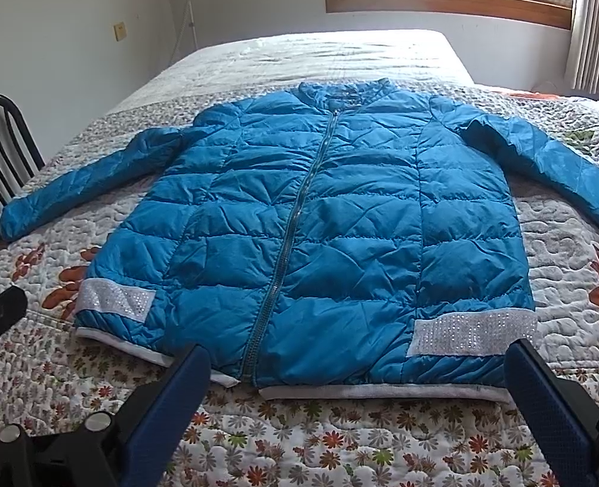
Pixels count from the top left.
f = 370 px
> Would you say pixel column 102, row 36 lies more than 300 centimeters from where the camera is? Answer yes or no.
No.
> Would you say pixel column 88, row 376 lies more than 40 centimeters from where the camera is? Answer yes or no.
No.
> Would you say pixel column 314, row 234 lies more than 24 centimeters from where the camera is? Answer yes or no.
Yes.
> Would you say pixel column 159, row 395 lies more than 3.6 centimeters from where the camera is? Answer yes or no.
Yes.
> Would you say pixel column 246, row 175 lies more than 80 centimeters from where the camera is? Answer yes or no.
No.
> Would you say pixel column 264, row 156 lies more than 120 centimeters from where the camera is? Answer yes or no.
No.
